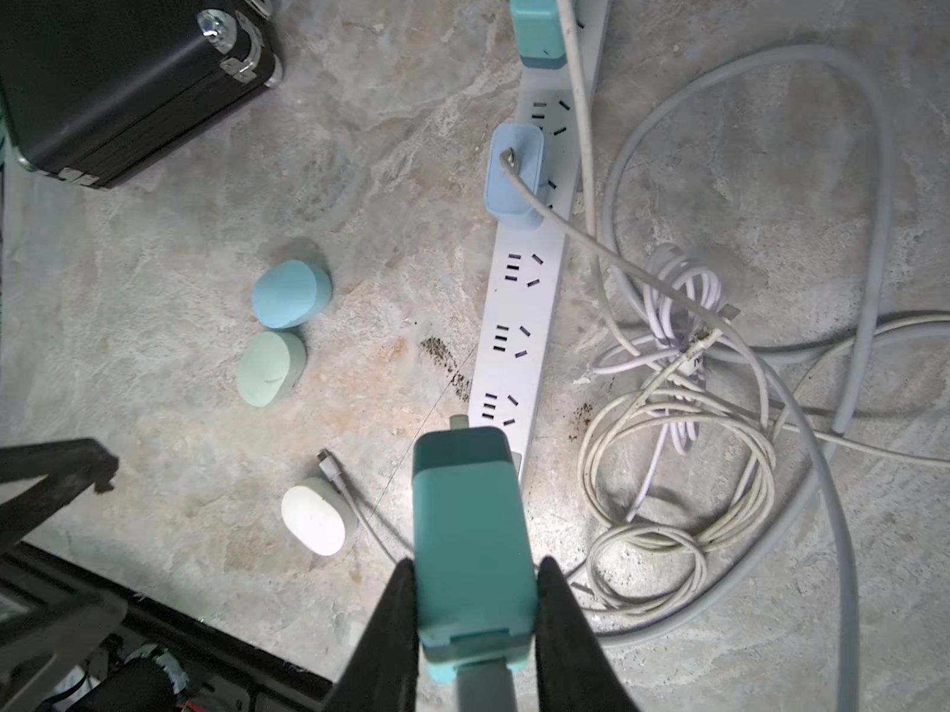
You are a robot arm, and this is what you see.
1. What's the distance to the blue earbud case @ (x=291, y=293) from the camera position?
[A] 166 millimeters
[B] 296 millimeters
[B] 296 millimeters
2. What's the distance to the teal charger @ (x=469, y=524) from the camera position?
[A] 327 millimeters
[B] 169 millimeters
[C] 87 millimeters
[C] 87 millimeters
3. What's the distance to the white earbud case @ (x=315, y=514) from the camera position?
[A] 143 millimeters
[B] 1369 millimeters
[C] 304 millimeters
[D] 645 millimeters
[C] 304 millimeters
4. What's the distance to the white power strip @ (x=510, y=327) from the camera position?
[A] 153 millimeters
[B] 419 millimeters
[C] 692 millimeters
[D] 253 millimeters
[D] 253 millimeters
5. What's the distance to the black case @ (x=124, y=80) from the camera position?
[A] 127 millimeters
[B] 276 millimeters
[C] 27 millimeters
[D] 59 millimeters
[B] 276 millimeters
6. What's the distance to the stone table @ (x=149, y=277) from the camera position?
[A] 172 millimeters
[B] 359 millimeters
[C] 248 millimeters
[B] 359 millimeters
